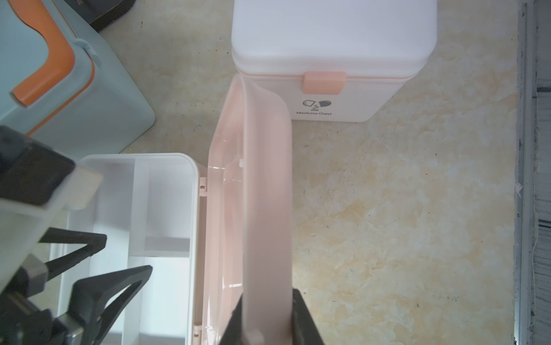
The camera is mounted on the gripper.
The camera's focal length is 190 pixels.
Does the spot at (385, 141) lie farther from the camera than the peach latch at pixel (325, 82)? yes
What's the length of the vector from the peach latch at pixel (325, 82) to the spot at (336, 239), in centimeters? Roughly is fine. Estimated: 23cm.
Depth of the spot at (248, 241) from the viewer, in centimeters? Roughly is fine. Looks like 7cm.
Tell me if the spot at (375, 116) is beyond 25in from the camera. no
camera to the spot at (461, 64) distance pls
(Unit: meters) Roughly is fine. Somewhere near 0.33m.
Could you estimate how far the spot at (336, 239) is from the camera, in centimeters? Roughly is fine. About 32cm from the camera.
